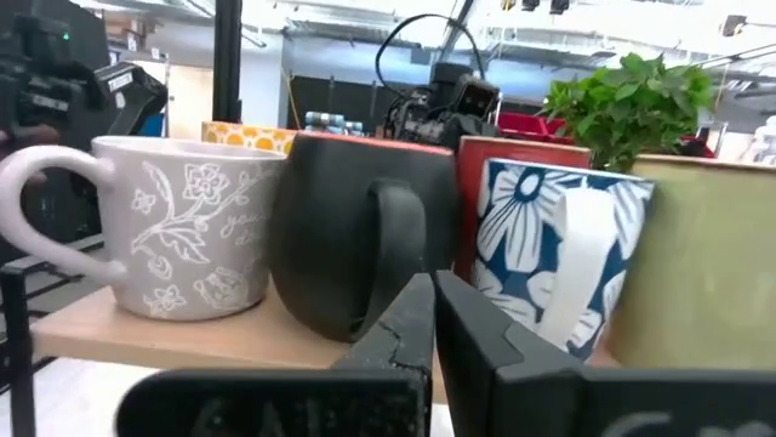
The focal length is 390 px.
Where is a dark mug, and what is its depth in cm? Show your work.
Pixel: (365, 213)
Edges: (352, 340), (372, 138)
Size in the image = sqrt((372 - 352)^2 + (340 - 138)^2) = 203 px
Physical size: about 9.2 cm
Distance from the camera = focal length * physical size / size in the image = 390 * 9.2 / 203 = 17.7 cm
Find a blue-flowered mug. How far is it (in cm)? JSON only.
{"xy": [561, 213], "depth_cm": 15.9}
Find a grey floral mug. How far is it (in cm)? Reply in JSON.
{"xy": [184, 189], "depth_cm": 18.0}
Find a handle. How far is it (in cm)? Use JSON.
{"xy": [586, 226], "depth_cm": 15.1}
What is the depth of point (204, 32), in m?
3.833
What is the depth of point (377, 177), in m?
0.170
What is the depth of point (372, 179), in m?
0.170
